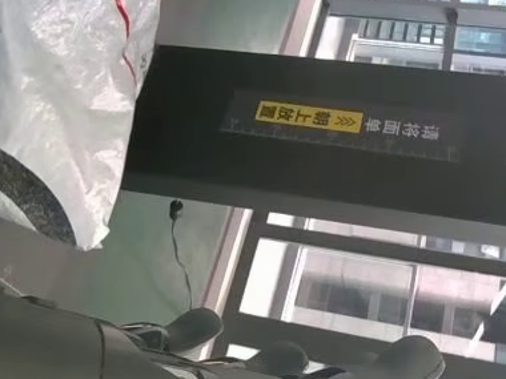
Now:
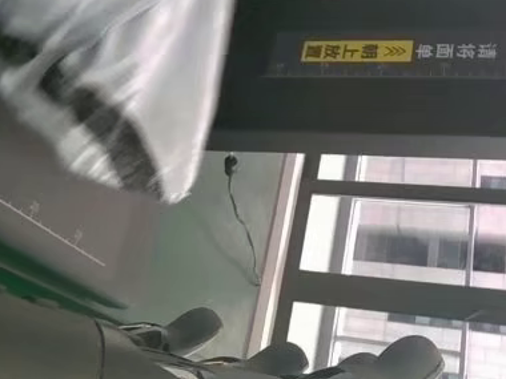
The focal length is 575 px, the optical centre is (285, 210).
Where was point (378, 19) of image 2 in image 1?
[333, 89]
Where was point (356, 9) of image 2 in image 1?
[313, 78]
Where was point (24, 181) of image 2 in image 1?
out of view
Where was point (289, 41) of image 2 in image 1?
[245, 99]
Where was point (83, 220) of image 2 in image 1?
[13, 255]
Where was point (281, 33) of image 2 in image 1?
[239, 91]
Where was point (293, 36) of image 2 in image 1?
[250, 95]
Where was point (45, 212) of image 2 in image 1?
out of view
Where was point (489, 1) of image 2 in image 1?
[439, 87]
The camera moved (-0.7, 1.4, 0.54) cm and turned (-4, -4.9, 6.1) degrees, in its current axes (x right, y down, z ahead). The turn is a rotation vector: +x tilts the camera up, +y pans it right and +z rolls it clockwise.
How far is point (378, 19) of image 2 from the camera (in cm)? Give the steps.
Match in image 1: (333, 89)
Lens distortion: small
Without the rotation = (333, 89) rotated by (4, 4.9, -6.1) degrees = (368, 38)
Disparity in y = 38 - 19 = 19 px
Pixels from centre = 38 - 210 = -172 px
Depth = (focal length * move down - pixels from centre * move ahead) / disparity = (575 * 1.4 - (-172) * 0.54) / 19 = (805 - (-92.88)) / 19 = 897.88 / 19 = 47.3 cm
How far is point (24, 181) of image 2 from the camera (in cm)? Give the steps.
Match in image 1: out of view, so can't triangulate
Depth by eye ~ 34.8 cm
